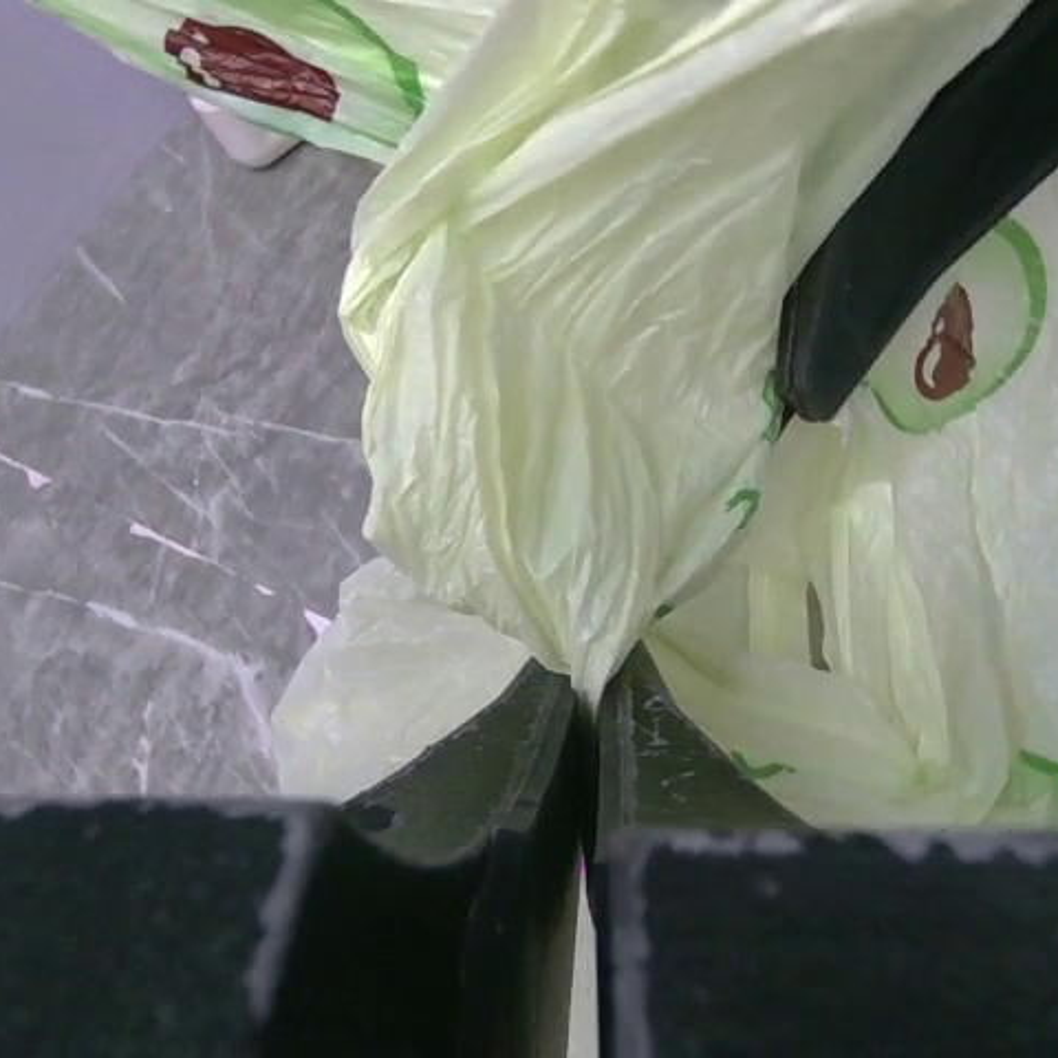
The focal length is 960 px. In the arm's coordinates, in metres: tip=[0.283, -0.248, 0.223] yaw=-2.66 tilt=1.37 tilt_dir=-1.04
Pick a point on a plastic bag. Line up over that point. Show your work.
Plastic bag: at (651, 142)
Going straight down, the gripper lands at: (600, 646)
Error right in the image ≈ 0.021 m
Error up in the image ≈ 0.040 m
Image right, in the arm's axes = (cos(yaw), sin(yaw)) = (cos(-2.66), sin(-2.66)) = (-0.886, -0.463)
Image up, in the arm's axes = (-sin(yaw), cos(yaw)) = (0.463, -0.886)
Move = error right × image right + error up × image up = 0.021 × (-0.886, -0.463) + 0.040 × (0.463, -0.886) = (0.000, -0.045) m
New position = tip + move = (0.283, -0.248) + (0.000, -0.045) = (0.283, -0.293) m
Length of the move = √(0.000² + (-0.045)²) = 0.045 m
Lined up before the move (within 0.02 m)? 0.045 ≥ 0.02, so no
